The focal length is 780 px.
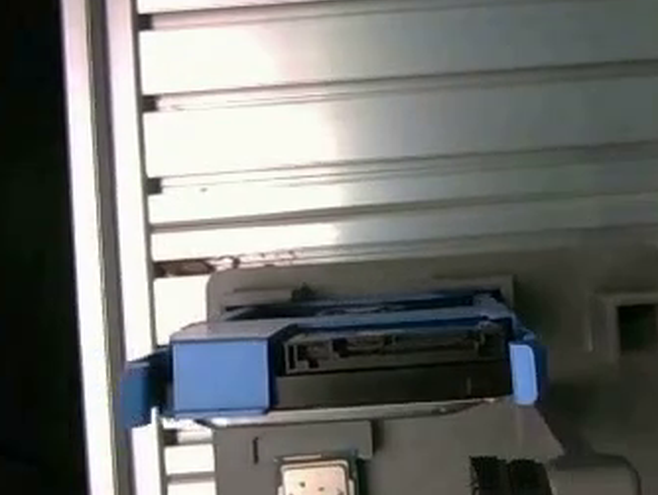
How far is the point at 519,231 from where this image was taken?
0.367 m

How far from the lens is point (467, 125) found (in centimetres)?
36.9

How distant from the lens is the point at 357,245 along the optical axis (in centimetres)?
37.8

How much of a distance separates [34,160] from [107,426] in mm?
977

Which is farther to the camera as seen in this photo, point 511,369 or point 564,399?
point 564,399

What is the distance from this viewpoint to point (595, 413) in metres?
0.358

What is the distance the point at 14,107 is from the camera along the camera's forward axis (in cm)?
128.3

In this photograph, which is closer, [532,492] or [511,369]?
[532,492]

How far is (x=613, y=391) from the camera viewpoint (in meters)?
0.357

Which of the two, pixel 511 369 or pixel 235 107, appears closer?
pixel 511 369

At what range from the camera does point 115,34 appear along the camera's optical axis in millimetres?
390

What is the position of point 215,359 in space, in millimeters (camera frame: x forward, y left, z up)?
(222, 30, -30)

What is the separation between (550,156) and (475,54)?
0.202 ft

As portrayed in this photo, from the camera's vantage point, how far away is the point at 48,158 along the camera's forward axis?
1277 millimetres

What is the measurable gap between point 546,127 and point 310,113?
115 mm

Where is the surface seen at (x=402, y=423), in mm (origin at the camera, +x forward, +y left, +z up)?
(367, -35, -81)

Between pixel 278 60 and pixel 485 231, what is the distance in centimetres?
13.0

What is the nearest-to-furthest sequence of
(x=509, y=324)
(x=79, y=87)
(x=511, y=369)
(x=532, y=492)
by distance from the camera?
1. (x=532, y=492)
2. (x=511, y=369)
3. (x=509, y=324)
4. (x=79, y=87)

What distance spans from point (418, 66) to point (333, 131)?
5.2 cm

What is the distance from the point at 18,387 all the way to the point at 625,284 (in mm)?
1130

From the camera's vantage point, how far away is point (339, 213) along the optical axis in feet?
1.242

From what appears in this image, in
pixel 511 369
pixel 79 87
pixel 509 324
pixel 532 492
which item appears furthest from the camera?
pixel 79 87

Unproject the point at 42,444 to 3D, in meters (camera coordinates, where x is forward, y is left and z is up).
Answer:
(1.286, 0.432, -0.299)
